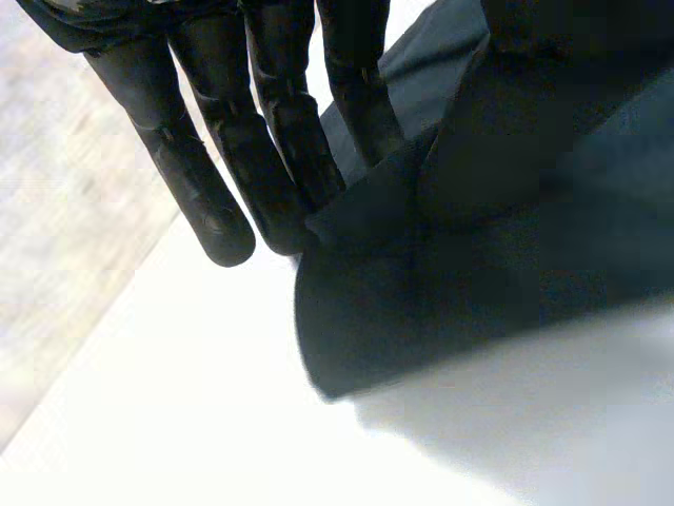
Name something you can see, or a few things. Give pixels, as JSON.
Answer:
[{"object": "cloth", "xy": [506, 242]}]

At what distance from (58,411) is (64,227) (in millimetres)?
201

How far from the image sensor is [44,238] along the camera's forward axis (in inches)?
18.12

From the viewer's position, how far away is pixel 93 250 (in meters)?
0.49

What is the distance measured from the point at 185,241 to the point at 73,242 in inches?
6.18

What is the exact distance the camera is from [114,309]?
1.600 ft

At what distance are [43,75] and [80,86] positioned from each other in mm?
33

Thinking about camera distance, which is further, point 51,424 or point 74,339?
point 74,339

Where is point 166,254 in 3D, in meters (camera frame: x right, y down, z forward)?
(-0.188, -0.002, 0.454)

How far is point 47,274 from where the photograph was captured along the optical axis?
468mm

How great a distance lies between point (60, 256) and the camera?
0.47m

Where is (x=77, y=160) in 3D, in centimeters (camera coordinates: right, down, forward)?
(-29.5, -10.9, 46.4)

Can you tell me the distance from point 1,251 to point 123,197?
0.14 metres

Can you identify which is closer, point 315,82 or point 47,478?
point 47,478

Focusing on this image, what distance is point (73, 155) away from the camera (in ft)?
1.51

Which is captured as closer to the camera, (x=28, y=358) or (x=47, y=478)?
(x=47, y=478)

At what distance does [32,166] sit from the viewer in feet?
1.46

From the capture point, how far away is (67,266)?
477 mm
